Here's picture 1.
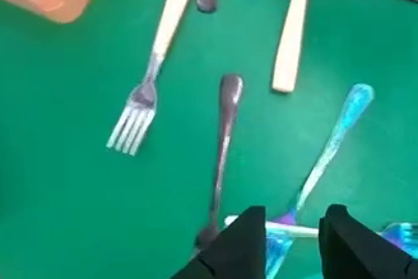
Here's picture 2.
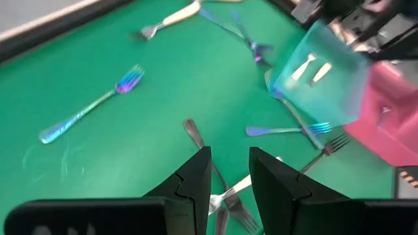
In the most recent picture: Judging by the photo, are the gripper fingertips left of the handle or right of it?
right
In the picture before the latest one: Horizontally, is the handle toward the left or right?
right
